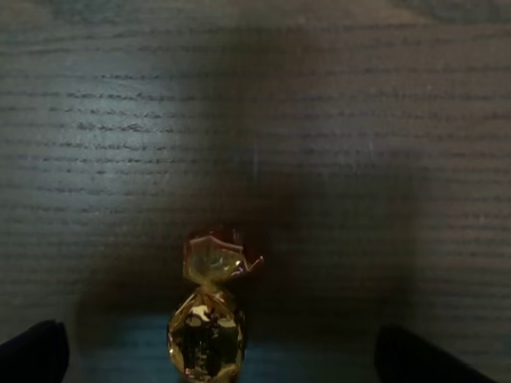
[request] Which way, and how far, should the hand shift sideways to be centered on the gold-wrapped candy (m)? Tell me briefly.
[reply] My estimate is 0.005 metres left.
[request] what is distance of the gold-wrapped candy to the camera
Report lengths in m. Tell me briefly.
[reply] The camera is 0.093 metres from the gold-wrapped candy.
